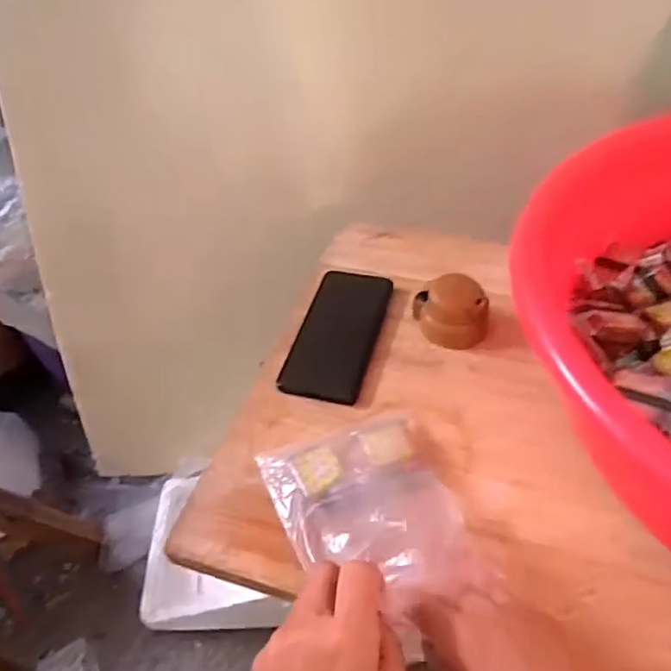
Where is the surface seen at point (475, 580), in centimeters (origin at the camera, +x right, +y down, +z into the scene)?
(8.7, 15.3, 37.5)

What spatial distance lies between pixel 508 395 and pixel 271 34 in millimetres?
543

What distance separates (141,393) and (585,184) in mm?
723

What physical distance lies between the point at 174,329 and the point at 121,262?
0.429 ft

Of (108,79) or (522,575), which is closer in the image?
(522,575)

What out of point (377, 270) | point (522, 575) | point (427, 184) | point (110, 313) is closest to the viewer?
point (522, 575)

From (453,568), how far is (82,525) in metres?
0.660

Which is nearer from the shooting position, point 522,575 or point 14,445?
point 522,575

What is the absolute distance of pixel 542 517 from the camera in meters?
0.449

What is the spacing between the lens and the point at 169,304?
93.8cm

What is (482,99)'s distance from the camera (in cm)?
76.7

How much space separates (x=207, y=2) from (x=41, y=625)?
2.781 ft

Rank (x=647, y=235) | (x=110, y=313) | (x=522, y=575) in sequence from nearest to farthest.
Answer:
(x=522, y=575) < (x=647, y=235) < (x=110, y=313)

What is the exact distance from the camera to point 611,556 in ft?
1.406

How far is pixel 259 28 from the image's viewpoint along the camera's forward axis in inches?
29.80

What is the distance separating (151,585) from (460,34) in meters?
0.818

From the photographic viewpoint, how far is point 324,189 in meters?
0.838

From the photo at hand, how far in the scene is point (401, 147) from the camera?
79.6 cm

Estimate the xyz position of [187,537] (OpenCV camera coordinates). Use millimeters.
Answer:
(-113, 155, 460)

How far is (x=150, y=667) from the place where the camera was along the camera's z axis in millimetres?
799

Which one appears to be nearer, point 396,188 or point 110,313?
point 396,188

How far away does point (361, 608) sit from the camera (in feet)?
0.993

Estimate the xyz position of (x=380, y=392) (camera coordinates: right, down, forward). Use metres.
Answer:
(0.041, 0.052, 0.543)
